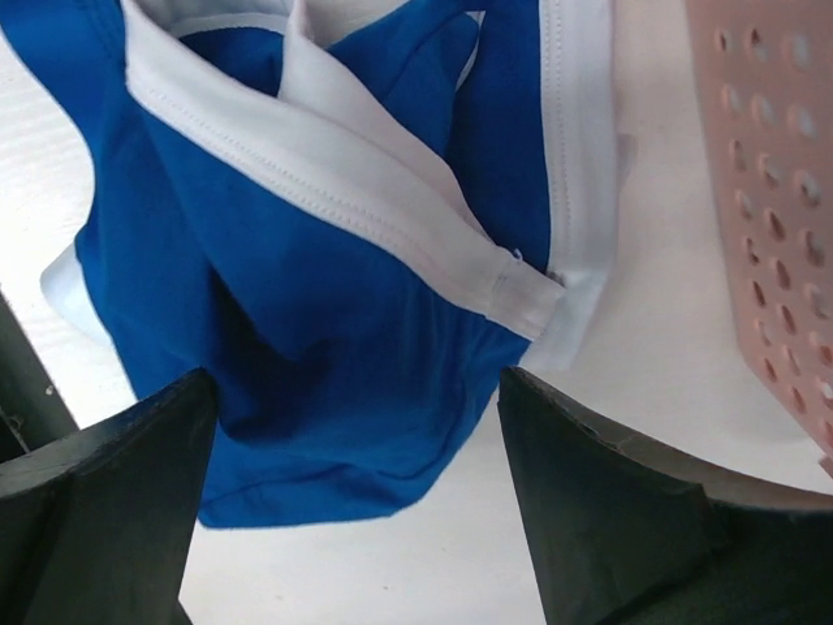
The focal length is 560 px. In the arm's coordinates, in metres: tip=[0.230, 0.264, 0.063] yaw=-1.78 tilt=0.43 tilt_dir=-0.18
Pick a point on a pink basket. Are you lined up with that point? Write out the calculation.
Pink basket: at (803, 61)
Spot straight below the gripper: (355, 377)
Error right in the picture ≈ 0.087 m
Error up in the picture ≈ 0.077 m
Picture right, in the arm's axes = (cos(yaw), sin(yaw)) = (cos(-1.78), sin(-1.78)) = (-0.208, -0.978)
Picture up, in the arm's axes = (-sin(yaw), cos(yaw)) = (0.978, -0.208)
Move = error right × picture right + error up × picture up = 0.087 × (-0.208, -0.978) + 0.077 × (0.978, -0.208) = (0.057, -0.101) m
New position = tip + move = (0.230, 0.264) + (0.057, -0.101) = (0.287, 0.163) m
Length of the move = √(0.057² + (-0.101)²) = 0.116 m
Lined up (within 0.02 m)? 0.116 ≥ 0.02, so no
